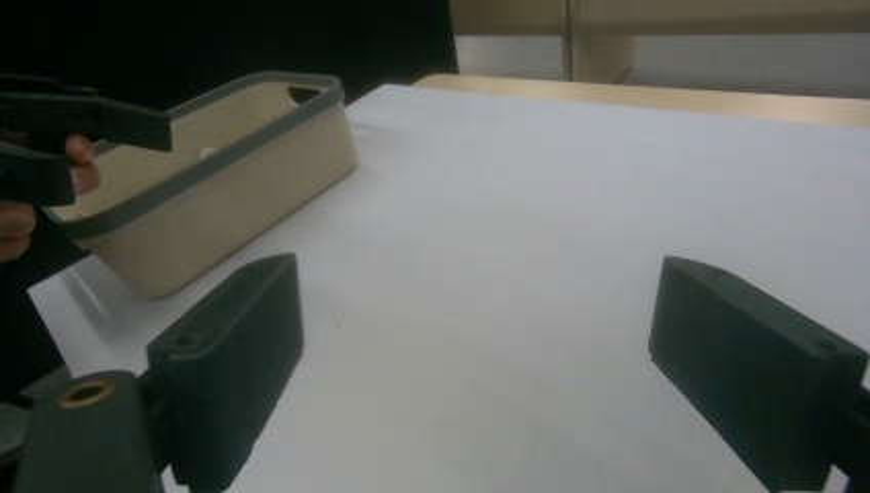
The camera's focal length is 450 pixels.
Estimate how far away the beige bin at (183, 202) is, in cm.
37.2
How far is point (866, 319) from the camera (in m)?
0.225
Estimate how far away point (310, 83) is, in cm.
48.1
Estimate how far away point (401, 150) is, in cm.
48.8
